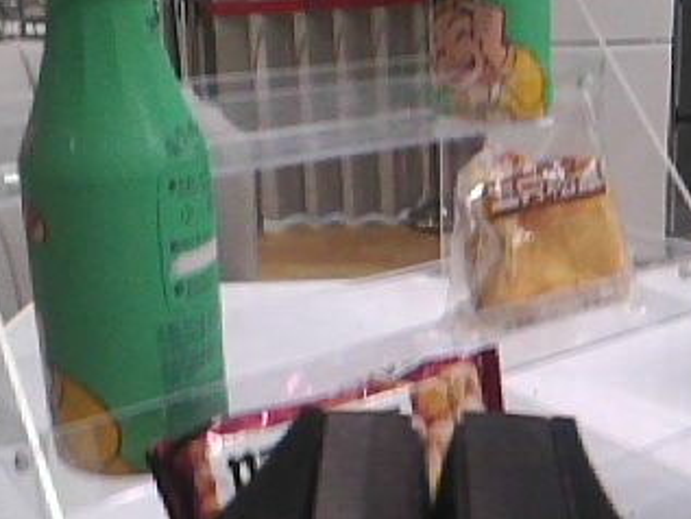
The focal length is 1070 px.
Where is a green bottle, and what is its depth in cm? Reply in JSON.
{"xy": [114, 158], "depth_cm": 36.0}
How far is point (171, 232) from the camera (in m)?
0.372
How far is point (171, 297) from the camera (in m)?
0.377
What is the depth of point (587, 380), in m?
0.718
